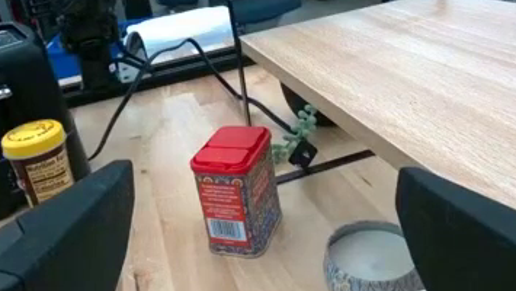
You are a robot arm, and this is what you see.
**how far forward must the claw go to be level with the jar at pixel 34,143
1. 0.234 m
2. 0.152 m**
1

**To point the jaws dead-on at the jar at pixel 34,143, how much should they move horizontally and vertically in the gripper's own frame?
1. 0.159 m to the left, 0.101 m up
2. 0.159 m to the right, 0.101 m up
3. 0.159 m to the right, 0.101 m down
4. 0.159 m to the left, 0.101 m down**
4

